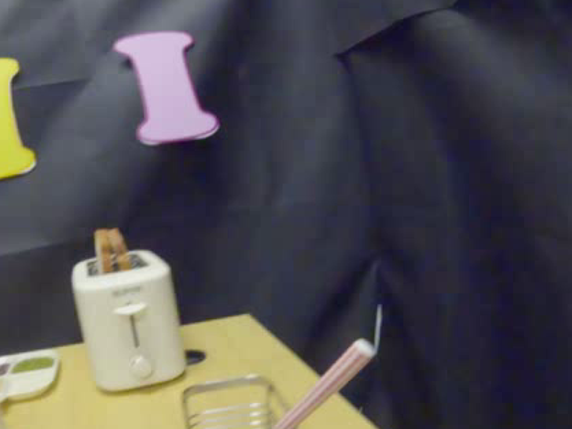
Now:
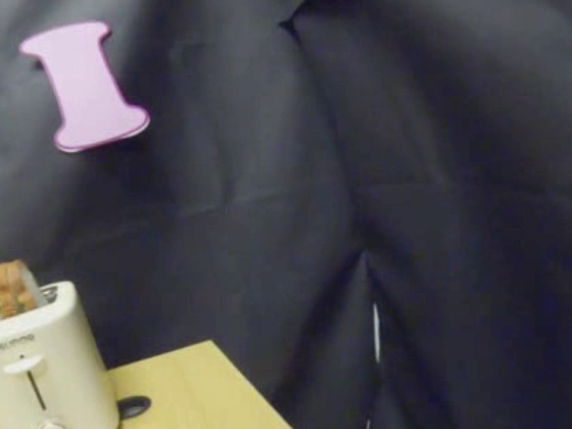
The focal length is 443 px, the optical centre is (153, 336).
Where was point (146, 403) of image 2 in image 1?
[202, 355]
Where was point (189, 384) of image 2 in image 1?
[235, 345]
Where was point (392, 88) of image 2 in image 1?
[422, 128]
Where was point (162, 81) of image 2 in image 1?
[231, 92]
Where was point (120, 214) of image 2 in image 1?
[183, 201]
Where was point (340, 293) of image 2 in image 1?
[353, 289]
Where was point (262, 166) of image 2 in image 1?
[304, 176]
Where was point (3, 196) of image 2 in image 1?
[84, 172]
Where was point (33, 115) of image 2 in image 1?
[119, 107]
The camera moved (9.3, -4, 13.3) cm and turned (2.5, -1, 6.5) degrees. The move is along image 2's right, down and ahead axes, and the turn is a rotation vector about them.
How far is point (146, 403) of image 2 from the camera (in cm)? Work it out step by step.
Match in image 1: (202, 355)
Lens distortion: too large to triangulate
Depth ≈ 50.1 cm
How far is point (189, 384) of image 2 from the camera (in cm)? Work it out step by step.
Match in image 1: (235, 345)
Lens distortion: too large to triangulate
Depth ≈ 53.7 cm
